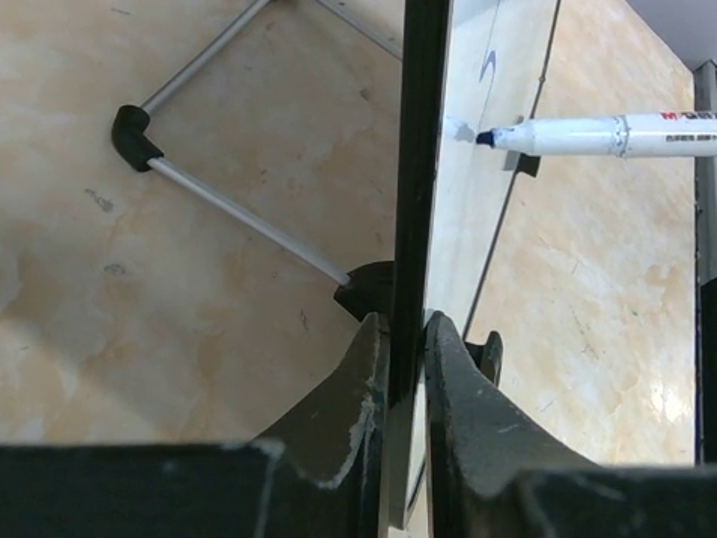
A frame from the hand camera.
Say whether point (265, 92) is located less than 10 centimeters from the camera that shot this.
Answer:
no
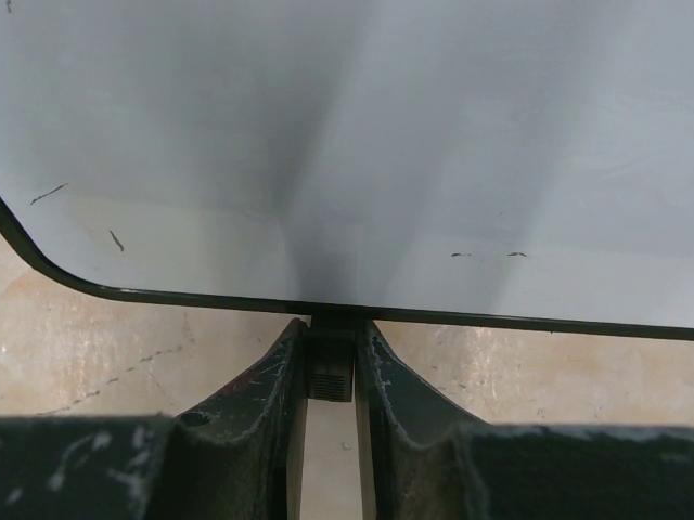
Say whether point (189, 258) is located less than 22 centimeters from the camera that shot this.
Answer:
yes
